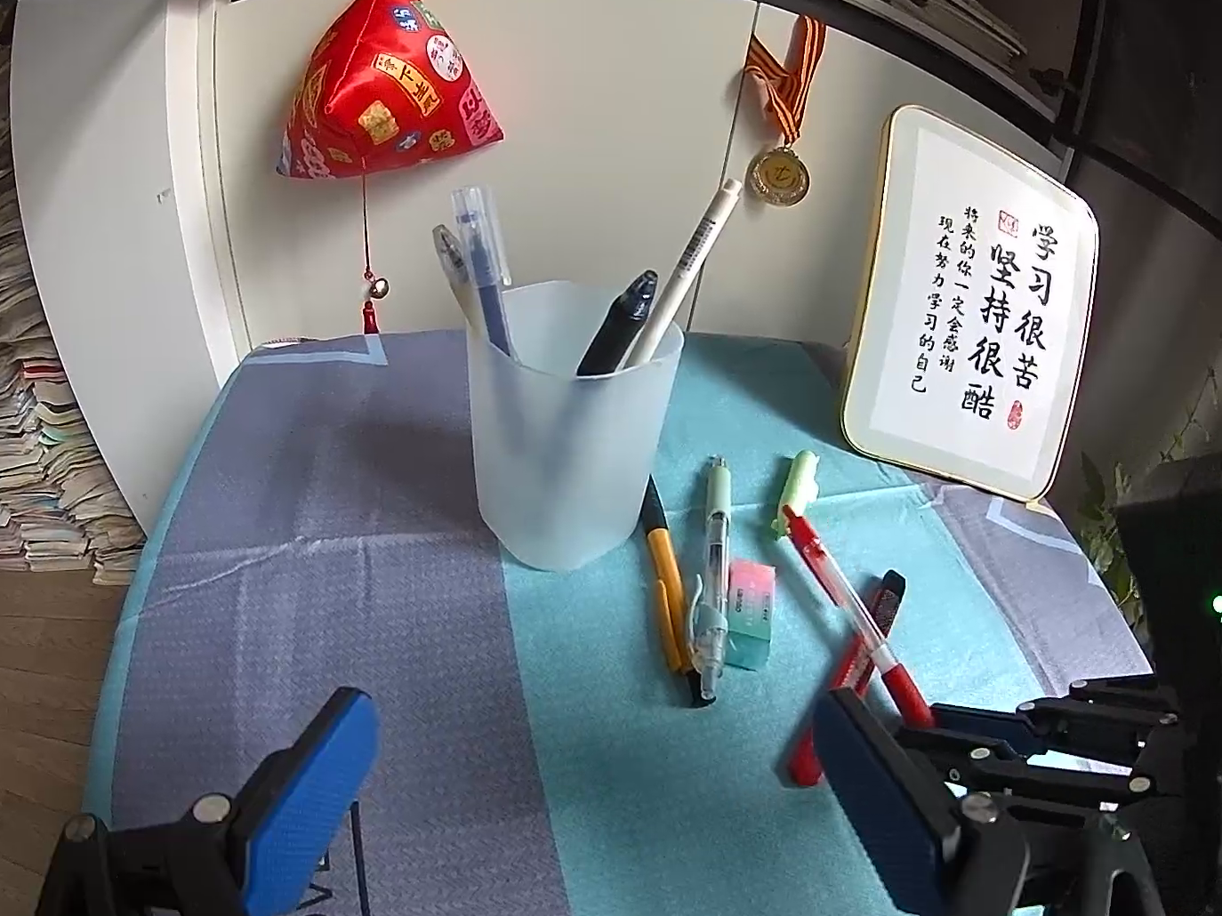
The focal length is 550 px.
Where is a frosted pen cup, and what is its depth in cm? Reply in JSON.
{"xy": [562, 447], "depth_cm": 17.9}
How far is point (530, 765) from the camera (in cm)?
17.1
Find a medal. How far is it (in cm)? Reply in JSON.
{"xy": [779, 179], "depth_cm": 46.1}
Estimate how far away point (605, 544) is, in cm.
23.0
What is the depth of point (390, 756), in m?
0.16
